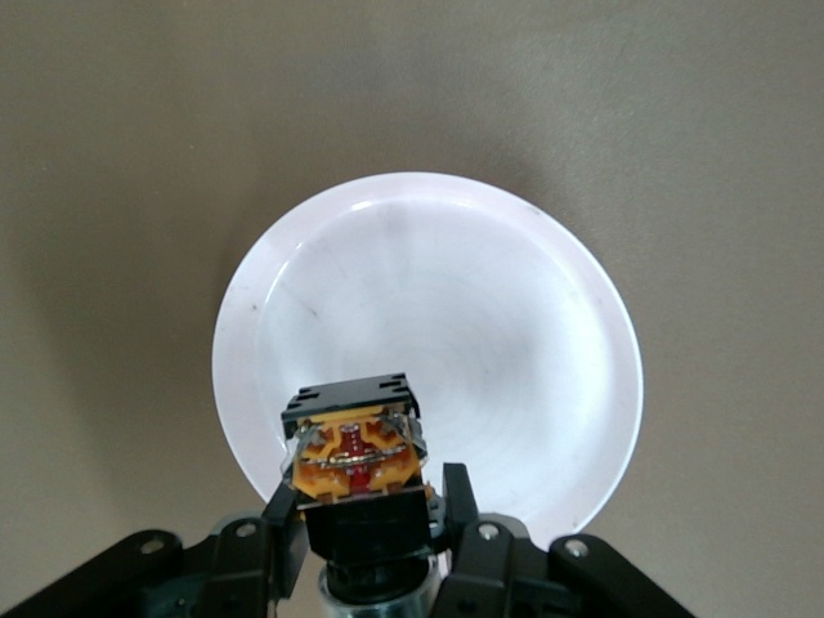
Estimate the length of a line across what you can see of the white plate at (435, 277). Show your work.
Actual span ≈ 18.0 cm
Edge pixels: (219, 313), (641, 386)
Apparent span = √((641 − 219)² + (386 − 313)²) = 428 px
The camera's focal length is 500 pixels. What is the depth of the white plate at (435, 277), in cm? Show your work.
Distance from the camera = focal length × actual span ÷ apparent span = 500 × 18.0 ÷ 428 = 21.0 cm
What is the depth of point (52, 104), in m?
0.227
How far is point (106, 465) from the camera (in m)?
0.273
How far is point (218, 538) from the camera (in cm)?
11.5
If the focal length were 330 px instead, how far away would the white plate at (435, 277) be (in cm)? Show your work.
Distance from the camera = focal length × actual span ÷ apparent span = 330 × 18.0 ÷ 428 = 13.9 cm
